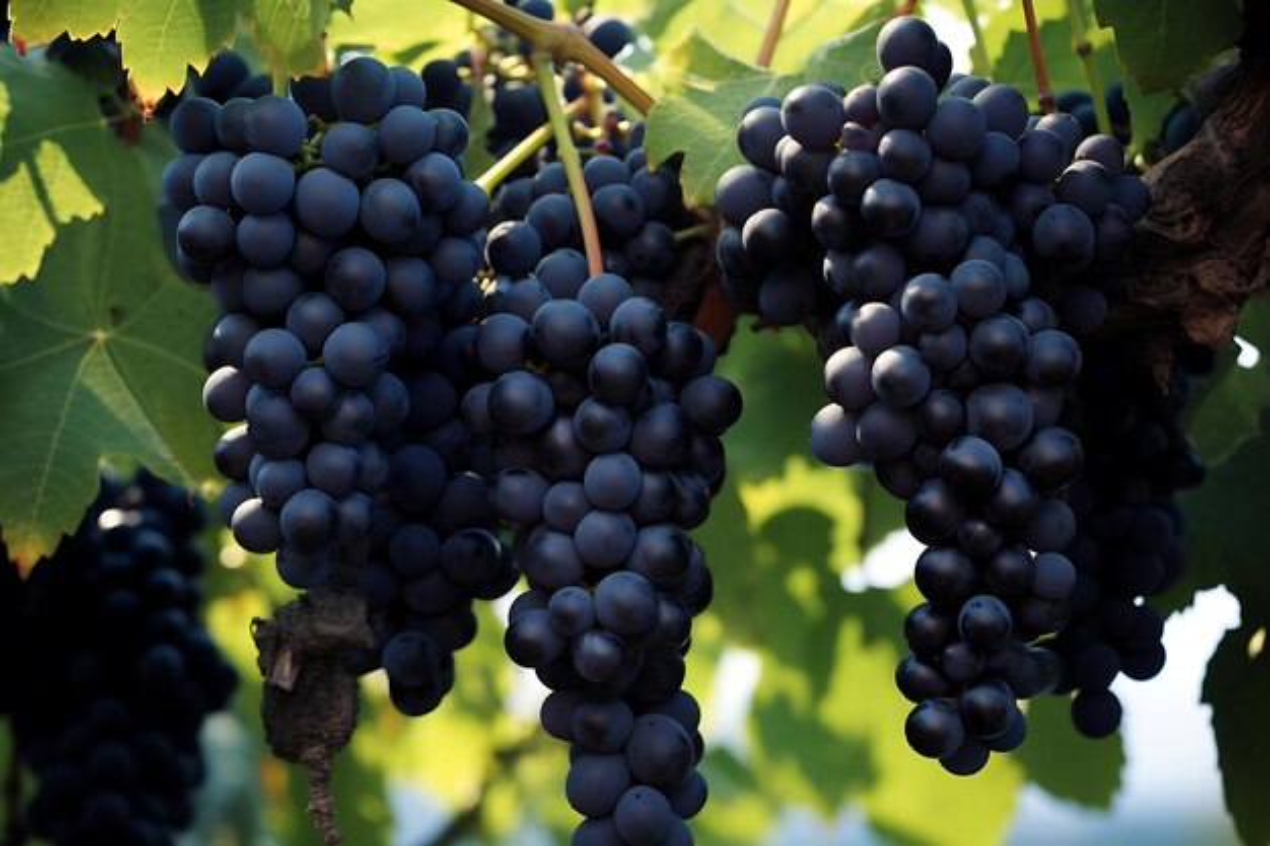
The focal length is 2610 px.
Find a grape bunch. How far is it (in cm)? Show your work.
Position in the image: (942, 345)
Opposite edges: (893, 23), (1009, 747)
Span in the image = √((1009 - 893)² + (747 - 23)²) = 733 px
Actual span ≈ 18.1 cm
Distance = focal length · actual span / span in the image = 2610 · 18.1 / 733 = 64.4 cm
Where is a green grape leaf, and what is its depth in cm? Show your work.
Position in the image: (727, 96)
Opposite edges: (646, 145), (879, 27)
Span in the image = √((879 - 646)² + (145 - 27)²) = 261 px
Actual span ≈ 7.3 cm
Distance = focal length · actual span / span in the image = 2610 · 7.3 / 261 = 73.0 cm
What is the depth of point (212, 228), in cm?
64.8
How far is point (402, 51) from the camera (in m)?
0.844
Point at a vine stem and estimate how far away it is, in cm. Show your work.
Position in the image: (569, 161)
Opposite edges: (538, 51), (601, 272)
Span in the image = √((601 - 538)² + (272 - 51)²) = 230 px
Actual span ≈ 6.4 cm
Distance = focal length · actual span / span in the image = 2610 · 6.4 / 230 = 72.6 cm
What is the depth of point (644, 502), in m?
0.642
